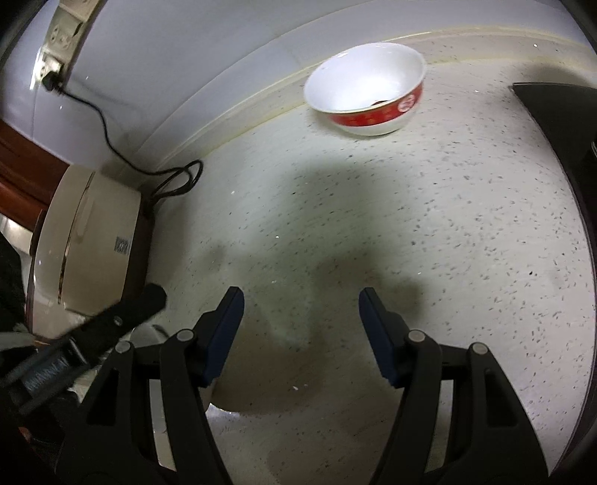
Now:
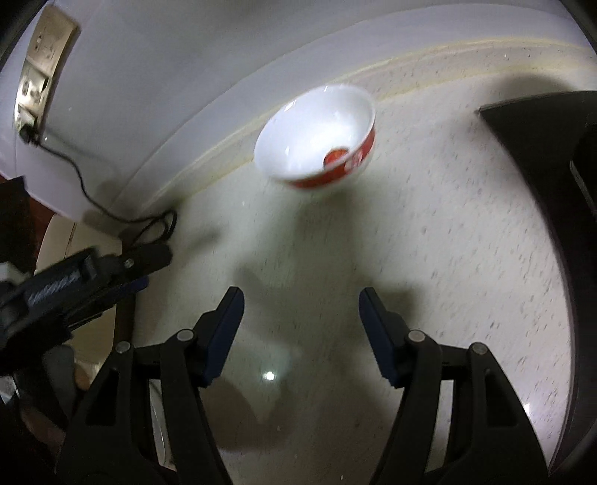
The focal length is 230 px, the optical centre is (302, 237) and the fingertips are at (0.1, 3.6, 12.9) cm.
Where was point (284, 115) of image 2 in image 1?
[336, 62]
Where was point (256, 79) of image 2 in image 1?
[305, 31]
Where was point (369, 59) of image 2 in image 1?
[414, 27]
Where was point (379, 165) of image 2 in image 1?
[421, 119]
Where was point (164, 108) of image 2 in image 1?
[205, 53]
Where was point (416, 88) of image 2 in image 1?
[455, 60]
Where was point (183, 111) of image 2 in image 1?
[224, 57]
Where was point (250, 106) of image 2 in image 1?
[294, 57]
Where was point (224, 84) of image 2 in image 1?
[271, 34]
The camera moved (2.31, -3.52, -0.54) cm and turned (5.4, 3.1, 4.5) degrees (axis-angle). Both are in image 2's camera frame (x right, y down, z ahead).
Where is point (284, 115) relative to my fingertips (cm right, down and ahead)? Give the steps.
Same point in image 1: (336, 62)
Lens distortion: too large to triangulate
Estimated depth: about 19.3 cm
Right of the camera: about -1.7 cm
Down from the camera: about -11.3 cm
From the fingertips = (right, down, depth) - fingertips = (-1.7, -11.3, 19.3) - (0.1, 3.6, 12.9) = (-1.8, -14.9, 6.4) cm
If I closed now, would that point be between the fingertips? no
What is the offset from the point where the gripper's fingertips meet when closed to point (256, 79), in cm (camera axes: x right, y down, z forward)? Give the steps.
Same point in image 1: (305, 31)
Lens distortion: too large to triangulate
Estimated depth: about 19.5 cm
Right of the camera: about -4.9 cm
Down from the camera: about -16.5 cm
From the fingertips = (right, down, depth) - fingertips = (-4.9, -16.5, 19.5) - (0.1, 3.6, 12.9) = (-5.0, -20.1, 6.6) cm
If I closed now, would that point be between the fingertips? no
